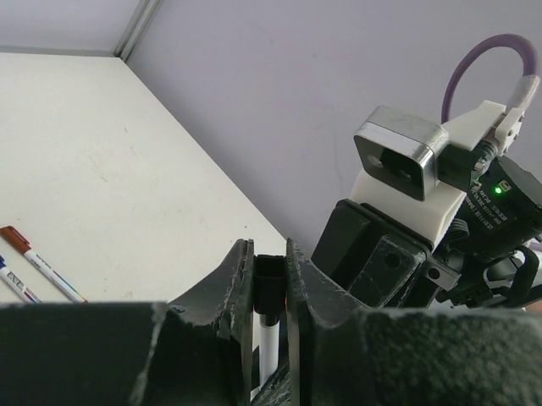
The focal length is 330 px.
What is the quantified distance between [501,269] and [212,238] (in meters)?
0.484

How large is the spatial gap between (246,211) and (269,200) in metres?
0.074

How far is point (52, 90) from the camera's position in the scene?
592 mm

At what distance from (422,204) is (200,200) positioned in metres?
0.557

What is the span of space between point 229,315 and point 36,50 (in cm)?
79.4

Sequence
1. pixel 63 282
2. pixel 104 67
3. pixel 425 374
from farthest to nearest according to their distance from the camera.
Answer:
pixel 104 67, pixel 63 282, pixel 425 374

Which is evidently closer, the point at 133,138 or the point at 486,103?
the point at 486,103

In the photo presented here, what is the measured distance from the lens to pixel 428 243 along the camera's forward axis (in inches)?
7.01

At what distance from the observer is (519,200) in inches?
7.88

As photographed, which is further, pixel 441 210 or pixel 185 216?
pixel 185 216

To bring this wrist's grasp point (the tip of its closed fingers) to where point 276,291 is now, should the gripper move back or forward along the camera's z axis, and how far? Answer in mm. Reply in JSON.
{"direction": "back", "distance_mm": 23}

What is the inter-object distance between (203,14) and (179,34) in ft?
0.252

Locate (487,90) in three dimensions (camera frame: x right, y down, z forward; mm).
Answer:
(370, -198, 563)

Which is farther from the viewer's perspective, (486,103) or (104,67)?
(104,67)

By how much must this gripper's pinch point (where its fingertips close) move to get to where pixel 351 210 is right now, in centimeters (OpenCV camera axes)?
(4.6, -1.6, 4.2)

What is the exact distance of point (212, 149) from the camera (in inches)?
31.99

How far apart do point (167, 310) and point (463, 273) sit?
286mm

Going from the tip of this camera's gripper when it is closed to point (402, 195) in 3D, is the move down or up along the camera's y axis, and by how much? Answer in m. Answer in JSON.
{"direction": "up", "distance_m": 0.024}

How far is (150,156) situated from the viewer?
26.04 inches

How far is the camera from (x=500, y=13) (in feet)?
1.716

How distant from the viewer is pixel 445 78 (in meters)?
0.581

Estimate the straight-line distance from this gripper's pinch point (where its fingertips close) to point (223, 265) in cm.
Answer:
4.4

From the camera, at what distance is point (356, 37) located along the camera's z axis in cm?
62.0

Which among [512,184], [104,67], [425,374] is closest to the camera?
[425,374]

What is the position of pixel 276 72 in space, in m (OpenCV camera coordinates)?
(0.011, -0.286, 0.705)

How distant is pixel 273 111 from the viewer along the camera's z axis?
736 millimetres

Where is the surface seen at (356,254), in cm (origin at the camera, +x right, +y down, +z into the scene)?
(4.8, 2.7, 18.7)
